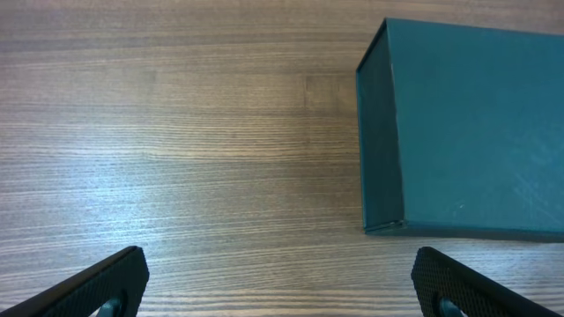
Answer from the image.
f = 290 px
Need depth of the point at 264,209 from the camera. A rough figure will do.
Answer:
I'd say 27 cm.
Give the depth of the point at 61,250 relative to the camera. A rough figure will do.
Answer:
Approximately 24 cm.
What's the depth to the point at 87,93? A rough figure will do.
Answer:
Around 29 cm.
Estimate the distance from the camera to the point at 309,58. A rough figure will do.
Answer:
Depth: 33 cm.
Any idea how far the point at 165,248 is from the point at 61,250? A rough figure will do.
Answer:
Somewhere around 9 cm.
